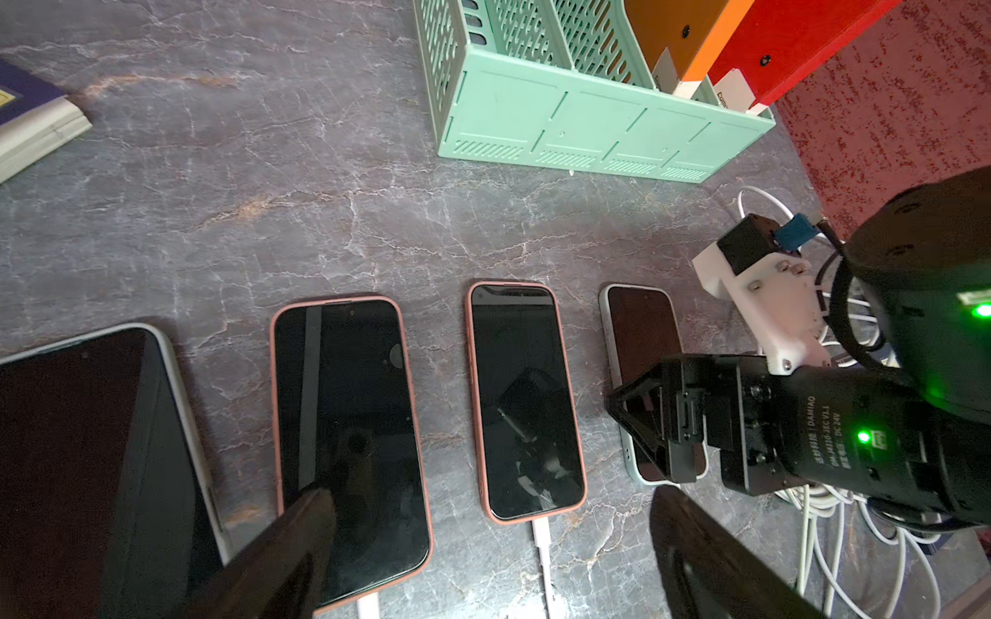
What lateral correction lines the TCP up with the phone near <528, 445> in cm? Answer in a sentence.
I need to move sideways to line up with the phone near <528, 445>, and the move is 2.4 centimetres right.
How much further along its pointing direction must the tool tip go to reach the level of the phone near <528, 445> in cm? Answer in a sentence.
The remaining forward travel before the fingers are even with the phone near <528, 445> is 10.5 centimetres.
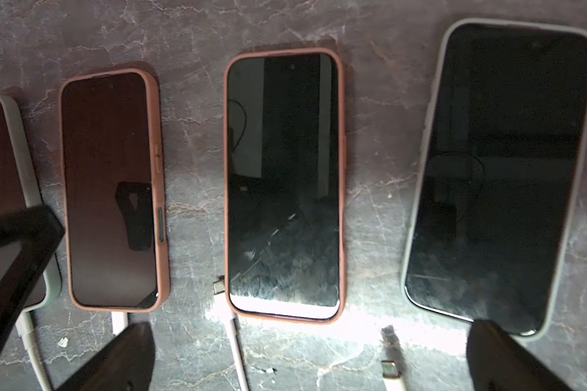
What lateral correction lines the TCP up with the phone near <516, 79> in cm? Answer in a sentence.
I need to move sideways to line up with the phone near <516, 79>, and the move is 10.9 centimetres right.
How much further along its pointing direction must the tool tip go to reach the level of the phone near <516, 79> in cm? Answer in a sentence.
The remaining forward travel before the fingers are even with the phone near <516, 79> is 11.2 centimetres.
